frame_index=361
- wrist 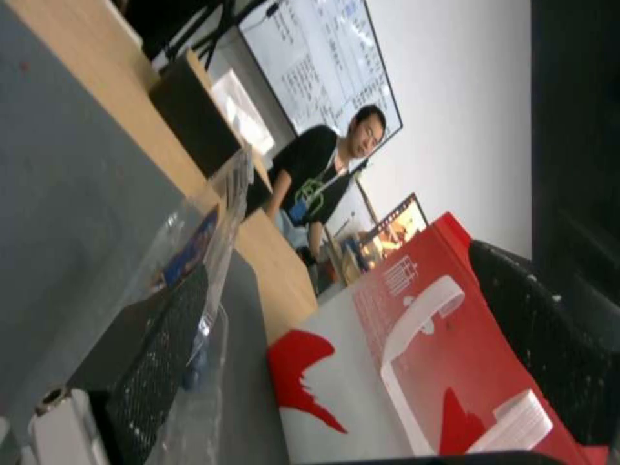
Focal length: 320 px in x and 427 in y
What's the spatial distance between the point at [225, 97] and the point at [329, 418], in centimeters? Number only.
42
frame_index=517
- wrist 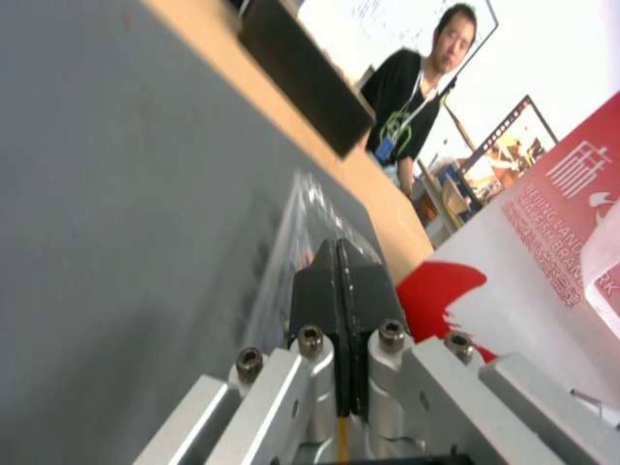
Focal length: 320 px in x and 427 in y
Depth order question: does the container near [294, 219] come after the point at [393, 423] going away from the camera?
Yes.
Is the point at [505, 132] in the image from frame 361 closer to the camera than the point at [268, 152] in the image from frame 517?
No.
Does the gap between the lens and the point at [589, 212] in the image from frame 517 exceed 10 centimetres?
Yes.
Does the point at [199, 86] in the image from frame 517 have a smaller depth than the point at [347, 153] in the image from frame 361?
Yes.
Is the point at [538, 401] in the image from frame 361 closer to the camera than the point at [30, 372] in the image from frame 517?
No.
